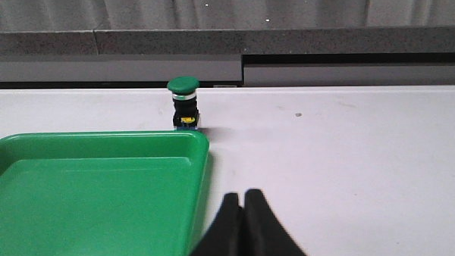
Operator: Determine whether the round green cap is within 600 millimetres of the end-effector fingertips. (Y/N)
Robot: Y
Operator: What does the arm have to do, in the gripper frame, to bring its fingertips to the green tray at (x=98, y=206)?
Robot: 145 millimetres to the left / 143 millimetres down / 221 millimetres forward
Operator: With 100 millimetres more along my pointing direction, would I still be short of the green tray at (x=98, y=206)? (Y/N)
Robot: Y
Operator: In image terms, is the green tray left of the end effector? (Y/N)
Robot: Y
